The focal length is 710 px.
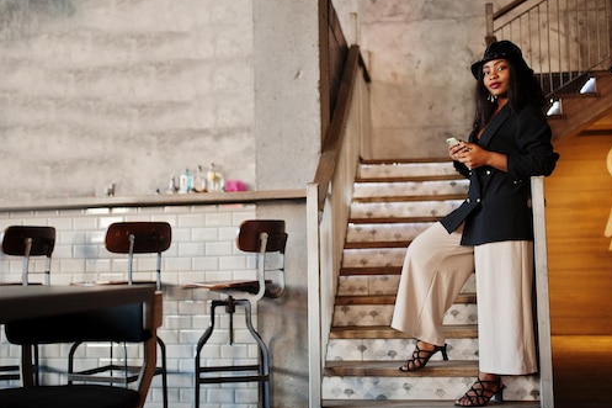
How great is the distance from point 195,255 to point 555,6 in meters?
5.29

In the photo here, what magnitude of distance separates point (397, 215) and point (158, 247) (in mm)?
1909

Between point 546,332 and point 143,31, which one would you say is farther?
point 143,31

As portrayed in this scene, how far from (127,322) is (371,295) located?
114 inches

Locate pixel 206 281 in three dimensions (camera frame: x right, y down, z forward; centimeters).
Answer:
(-68, 53, 489)

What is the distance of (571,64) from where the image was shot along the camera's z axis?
7801 mm

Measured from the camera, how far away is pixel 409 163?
6.21 m

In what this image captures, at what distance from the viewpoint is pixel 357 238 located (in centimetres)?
513

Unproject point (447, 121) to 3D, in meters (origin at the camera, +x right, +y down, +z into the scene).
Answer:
(1.60, -0.93, 8.00)

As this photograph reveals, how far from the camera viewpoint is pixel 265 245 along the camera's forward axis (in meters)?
4.04

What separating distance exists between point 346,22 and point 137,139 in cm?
360

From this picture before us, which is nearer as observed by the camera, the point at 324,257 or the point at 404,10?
the point at 324,257

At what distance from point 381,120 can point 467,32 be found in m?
1.39

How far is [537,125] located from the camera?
3.29 meters

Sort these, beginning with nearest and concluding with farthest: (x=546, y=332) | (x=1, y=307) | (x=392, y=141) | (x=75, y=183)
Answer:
1. (x=1, y=307)
2. (x=546, y=332)
3. (x=75, y=183)
4. (x=392, y=141)

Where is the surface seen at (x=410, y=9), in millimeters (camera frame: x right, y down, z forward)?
(1208, -2244, 8166)

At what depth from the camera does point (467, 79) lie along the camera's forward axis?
8003mm

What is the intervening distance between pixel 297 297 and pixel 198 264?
796mm

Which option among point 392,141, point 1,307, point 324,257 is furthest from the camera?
point 392,141

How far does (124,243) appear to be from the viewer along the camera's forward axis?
417cm

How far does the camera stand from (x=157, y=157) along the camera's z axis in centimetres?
541

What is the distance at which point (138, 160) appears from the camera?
214 inches
